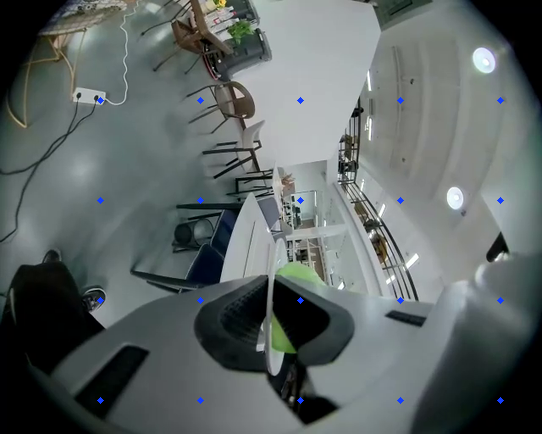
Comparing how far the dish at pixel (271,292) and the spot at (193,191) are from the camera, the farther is the spot at (193,191).
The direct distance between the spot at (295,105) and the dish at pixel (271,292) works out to 2.91 metres.
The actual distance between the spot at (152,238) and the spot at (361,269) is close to 3.67 metres.
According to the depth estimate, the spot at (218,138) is 1.65 metres from the camera.
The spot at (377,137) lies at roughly 3.78 metres from the camera.
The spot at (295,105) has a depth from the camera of 2.01 metres.
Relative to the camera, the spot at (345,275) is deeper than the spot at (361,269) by 1.01 metres.
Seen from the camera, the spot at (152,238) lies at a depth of 0.69 metres.
